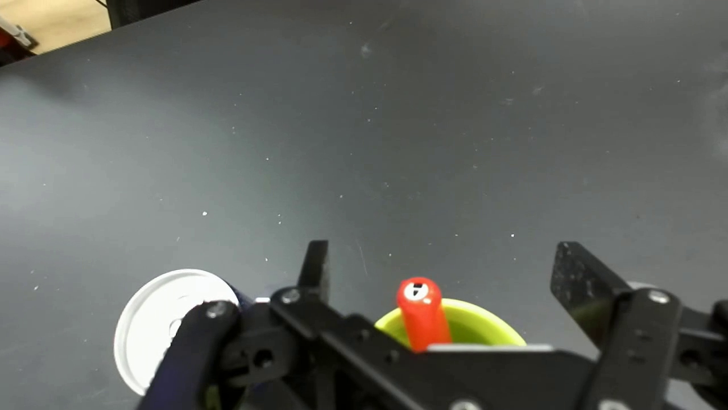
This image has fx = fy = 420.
Depth reading at the slim red-ended marker at (424,319)?
~15.8 cm
Is the point at (142,392) at a shallower depth than the point at (173,267)? Reply YES or NO.
YES
how far behind the point at (329,237), depth-wise, is the point at (184,45)?
~7.1 cm
How much farther off is the point at (54,74) than the point at (27,388)?
~9.6 cm
Could you estimate how far the point at (288,55) is from the camera?
~36.2 cm
distance the point at (27,388) and the slim red-ended marker at (424,319)
~26.5 cm
